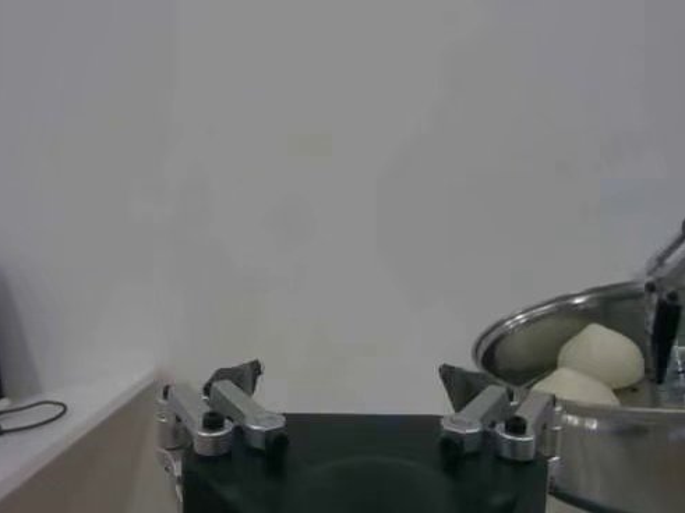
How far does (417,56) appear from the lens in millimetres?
642

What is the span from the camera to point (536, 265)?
0.650 metres

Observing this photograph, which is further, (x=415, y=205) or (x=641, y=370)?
(x=415, y=205)

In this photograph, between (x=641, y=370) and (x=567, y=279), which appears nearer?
(x=641, y=370)

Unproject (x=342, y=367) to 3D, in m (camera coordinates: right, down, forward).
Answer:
(0.000, 0.171, 0.709)

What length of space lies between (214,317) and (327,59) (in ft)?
1.404

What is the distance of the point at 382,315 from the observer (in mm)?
691

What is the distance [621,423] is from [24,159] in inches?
34.40

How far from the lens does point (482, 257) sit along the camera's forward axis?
660 mm

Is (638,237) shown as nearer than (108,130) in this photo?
Yes

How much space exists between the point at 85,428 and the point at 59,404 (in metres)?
0.116

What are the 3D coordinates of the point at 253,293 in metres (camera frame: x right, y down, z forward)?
(-0.140, 0.058, 0.715)

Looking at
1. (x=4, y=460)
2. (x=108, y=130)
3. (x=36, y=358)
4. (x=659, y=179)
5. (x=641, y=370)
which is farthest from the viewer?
(x=36, y=358)

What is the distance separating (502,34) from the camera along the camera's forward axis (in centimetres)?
62.3

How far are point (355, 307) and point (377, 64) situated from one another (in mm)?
352

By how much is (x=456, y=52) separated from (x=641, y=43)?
23.2 cm

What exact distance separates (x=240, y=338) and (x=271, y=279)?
0.358 ft

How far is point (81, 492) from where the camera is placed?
0.794 metres

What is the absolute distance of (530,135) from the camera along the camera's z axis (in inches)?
24.81

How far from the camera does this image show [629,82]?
0.604 meters

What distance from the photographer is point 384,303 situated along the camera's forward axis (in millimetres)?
688

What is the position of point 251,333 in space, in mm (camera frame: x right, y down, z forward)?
(-144, 122, 723)

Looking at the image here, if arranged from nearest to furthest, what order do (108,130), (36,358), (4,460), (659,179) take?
1. (4,460)
2. (659,179)
3. (108,130)
4. (36,358)
